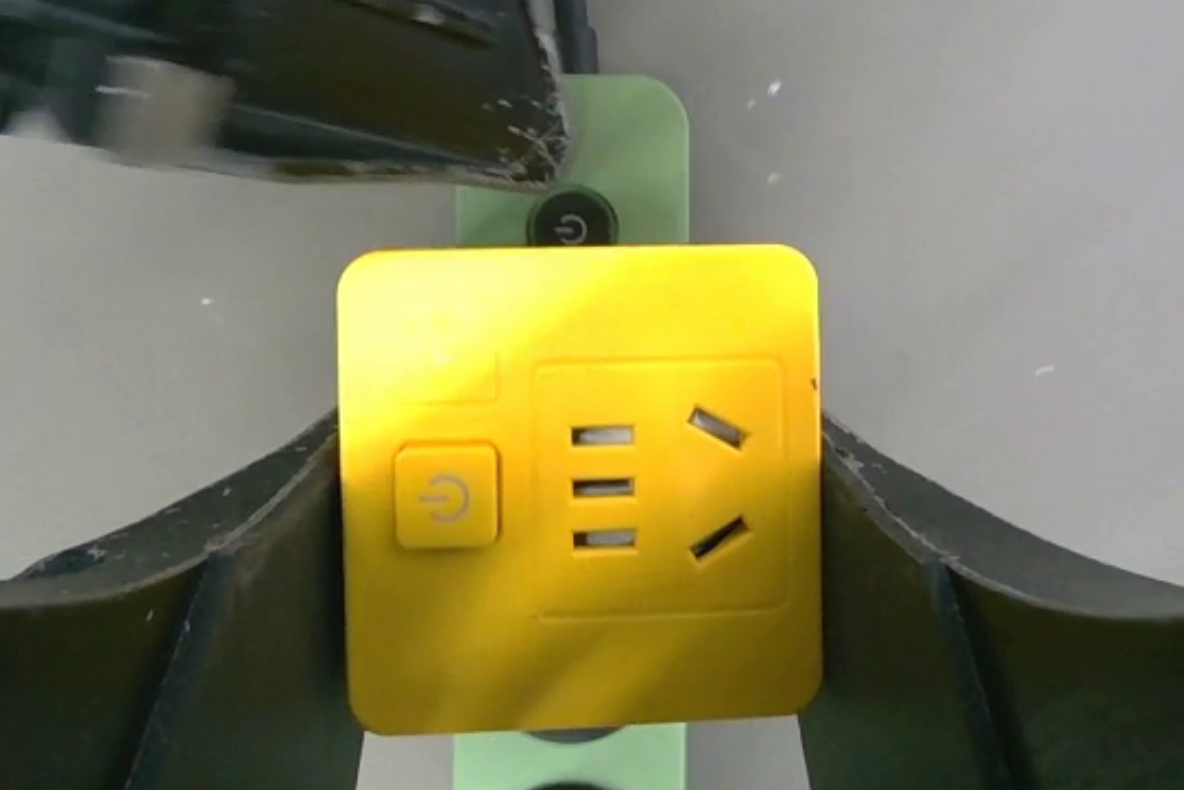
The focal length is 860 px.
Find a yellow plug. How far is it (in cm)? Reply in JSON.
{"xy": [581, 428], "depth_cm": 10.1}
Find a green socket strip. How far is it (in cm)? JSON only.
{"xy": [624, 188], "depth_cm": 16.7}
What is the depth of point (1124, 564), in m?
0.23
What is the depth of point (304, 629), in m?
0.09
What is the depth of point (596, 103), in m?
0.17
